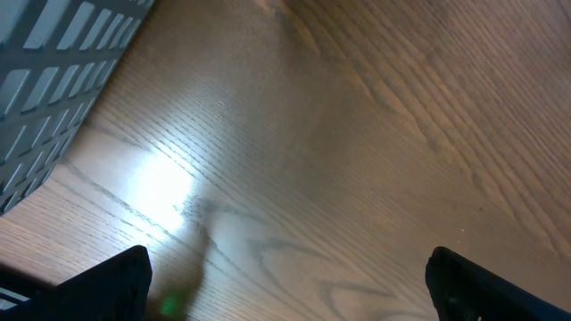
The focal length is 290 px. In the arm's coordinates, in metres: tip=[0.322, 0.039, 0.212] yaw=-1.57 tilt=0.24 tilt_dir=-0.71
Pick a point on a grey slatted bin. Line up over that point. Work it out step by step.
Grey slatted bin: pixel (66, 37)
Where the gripper would land: (253, 135)
Gap right in the image ≈ -0.103 m
Gap up in the image ≈ 0.079 m
Image right, in the arm's axes = (cos(yaw), sin(yaw)) = (cos(-1.57), sin(-1.57)) = (0.001, -1.000)
Image up, in the arm's axes = (-sin(yaw), cos(yaw)) = (1.000, 0.001)
Move = gap right × image right + gap up × image up = -0.103 × (0.001, -1.000) + 0.079 × (1.000, 0.001) = (0.079, 0.103) m
New position = tip + move = (0.322, 0.039) + (0.079, 0.103) = (0.401, 0.142) m
Length of the move = √(0.079² + 0.103²) = 0.130 m
Lined up already (within 0.02 m)? 0.130 ≥ 0.02, so no
